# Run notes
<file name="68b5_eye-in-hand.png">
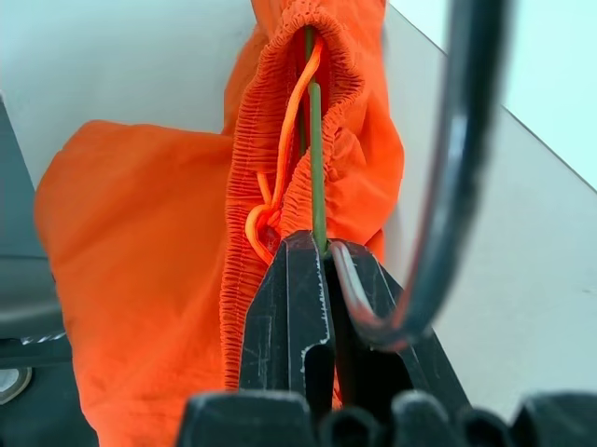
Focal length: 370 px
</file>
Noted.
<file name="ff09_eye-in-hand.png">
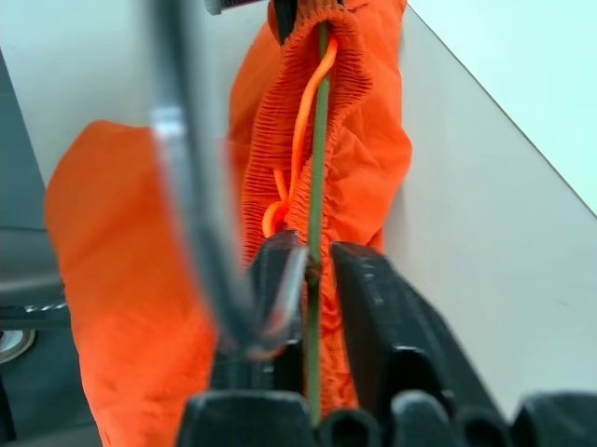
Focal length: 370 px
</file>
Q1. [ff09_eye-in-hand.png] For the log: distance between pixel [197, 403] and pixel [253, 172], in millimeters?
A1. 93

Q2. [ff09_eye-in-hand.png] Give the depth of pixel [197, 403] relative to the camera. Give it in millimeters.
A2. 51

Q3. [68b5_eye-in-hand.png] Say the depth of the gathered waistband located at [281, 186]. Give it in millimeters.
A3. 119

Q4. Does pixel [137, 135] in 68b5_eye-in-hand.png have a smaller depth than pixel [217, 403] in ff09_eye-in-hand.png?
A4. No

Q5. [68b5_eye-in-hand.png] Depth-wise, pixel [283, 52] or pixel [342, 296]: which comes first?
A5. pixel [342, 296]

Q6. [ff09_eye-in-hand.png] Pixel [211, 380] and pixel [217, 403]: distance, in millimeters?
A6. 10

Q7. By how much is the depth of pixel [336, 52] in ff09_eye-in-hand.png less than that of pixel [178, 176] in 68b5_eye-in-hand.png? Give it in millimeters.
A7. 100

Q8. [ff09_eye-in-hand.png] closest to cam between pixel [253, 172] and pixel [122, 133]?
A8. pixel [253, 172]

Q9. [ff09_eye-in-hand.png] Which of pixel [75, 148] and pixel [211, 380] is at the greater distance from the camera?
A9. pixel [75, 148]

